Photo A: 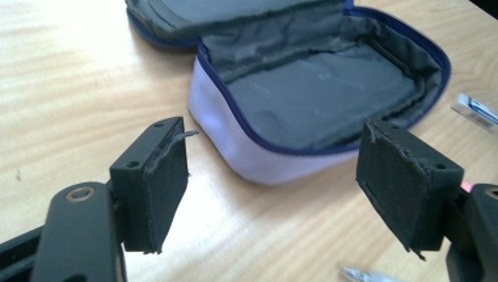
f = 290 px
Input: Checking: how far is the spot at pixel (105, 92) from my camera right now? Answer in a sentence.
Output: The spot at pixel (105, 92) lies at roughly 20.7 cm from the camera.
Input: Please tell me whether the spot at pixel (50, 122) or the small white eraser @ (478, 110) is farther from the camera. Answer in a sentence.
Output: Comparing how far the spot at pixel (50, 122) and the small white eraser @ (478, 110) are from the camera, the farther is the small white eraser @ (478, 110).
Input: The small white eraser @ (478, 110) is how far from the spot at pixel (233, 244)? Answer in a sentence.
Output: The actual distance between the spot at pixel (233, 244) and the small white eraser @ (478, 110) is close to 27.4 cm.
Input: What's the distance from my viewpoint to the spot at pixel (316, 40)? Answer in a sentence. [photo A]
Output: The spot at pixel (316, 40) has a depth from the camera of 27.9 cm.
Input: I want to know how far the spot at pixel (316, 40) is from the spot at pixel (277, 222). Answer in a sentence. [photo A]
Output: The spot at pixel (316, 40) and the spot at pixel (277, 222) are 18.7 cm apart.
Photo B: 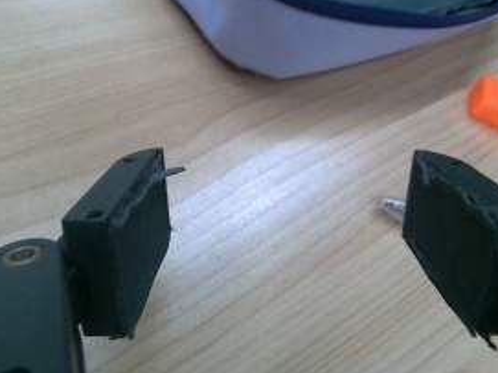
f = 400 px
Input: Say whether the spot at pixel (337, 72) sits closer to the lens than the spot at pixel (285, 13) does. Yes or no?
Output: no
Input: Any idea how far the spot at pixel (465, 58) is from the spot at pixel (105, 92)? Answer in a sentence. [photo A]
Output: The estimated distance from the spot at pixel (105, 92) to the spot at pixel (465, 58) is 40.5 cm.
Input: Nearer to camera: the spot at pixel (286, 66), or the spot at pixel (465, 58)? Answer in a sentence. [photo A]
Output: Between the spot at pixel (286, 66) and the spot at pixel (465, 58), the one that comes first in depth is the spot at pixel (286, 66).
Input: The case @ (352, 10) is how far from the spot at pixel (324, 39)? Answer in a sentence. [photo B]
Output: The segment joining the spot at pixel (324, 39) and the case @ (352, 10) has a length of 1.4 cm.
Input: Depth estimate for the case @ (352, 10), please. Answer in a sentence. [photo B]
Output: The distance between the camera and the case @ (352, 10) comes out to 14.3 cm.
